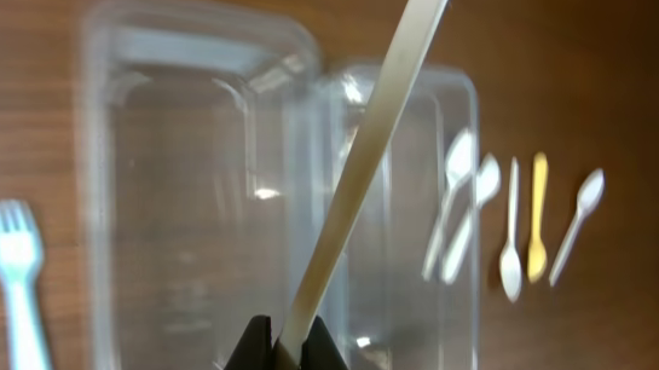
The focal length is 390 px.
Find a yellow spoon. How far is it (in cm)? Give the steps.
Location: (537, 254)
Edge pixels: (536, 281), (538, 153)
Apparent span = √((538 − 536)² + (281 − 153)²) = 128 px
Real span ≈ 16.5 cm
Depth = focal length × real span / apparent span = 390 × 16.5 / 128 = 50.3 cm
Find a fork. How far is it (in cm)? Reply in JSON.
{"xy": [13, 241], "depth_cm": 26.3}
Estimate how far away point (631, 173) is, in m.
0.593
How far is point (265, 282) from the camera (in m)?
0.343
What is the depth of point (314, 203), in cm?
36.0
